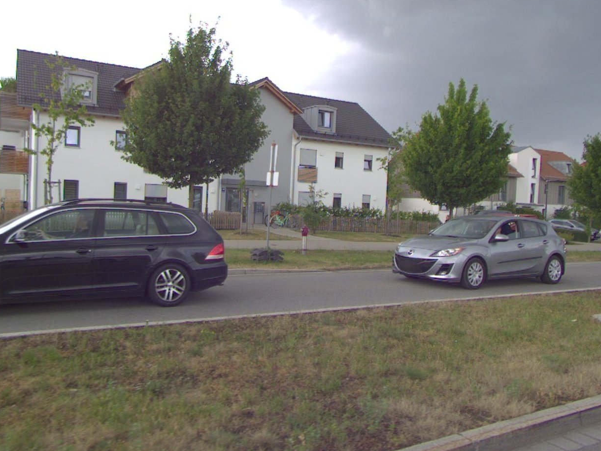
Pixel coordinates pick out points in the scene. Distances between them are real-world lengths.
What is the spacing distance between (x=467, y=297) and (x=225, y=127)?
8.17m

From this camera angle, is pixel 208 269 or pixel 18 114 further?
pixel 18 114

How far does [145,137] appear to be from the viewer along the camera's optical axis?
535 inches

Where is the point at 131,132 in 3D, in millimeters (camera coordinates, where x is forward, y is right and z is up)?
(14683, -5304, 2789)

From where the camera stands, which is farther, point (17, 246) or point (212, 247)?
point (212, 247)

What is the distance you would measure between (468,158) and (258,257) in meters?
11.3

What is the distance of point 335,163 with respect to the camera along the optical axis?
117 ft

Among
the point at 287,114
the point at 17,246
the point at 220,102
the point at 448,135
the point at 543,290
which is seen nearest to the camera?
the point at 17,246

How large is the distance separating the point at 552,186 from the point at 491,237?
195 ft

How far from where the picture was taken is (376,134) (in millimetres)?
37463

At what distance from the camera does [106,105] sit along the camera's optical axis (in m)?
26.2

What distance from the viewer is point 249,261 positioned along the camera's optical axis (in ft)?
36.8

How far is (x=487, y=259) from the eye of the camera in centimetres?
1039

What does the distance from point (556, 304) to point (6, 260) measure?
26.2ft

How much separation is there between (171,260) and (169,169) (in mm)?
7954

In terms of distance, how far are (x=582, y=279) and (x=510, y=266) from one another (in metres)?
2.15

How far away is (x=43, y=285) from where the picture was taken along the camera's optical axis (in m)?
5.83

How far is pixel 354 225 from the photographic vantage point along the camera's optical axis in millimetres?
32021

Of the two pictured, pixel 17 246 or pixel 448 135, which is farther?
pixel 448 135

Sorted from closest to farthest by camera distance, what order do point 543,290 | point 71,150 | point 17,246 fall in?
point 17,246, point 543,290, point 71,150

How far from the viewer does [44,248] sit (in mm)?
5728

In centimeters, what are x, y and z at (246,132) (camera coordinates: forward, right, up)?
(1558, -179, 289)

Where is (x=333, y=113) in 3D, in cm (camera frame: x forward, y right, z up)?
(3526, 230, 777)
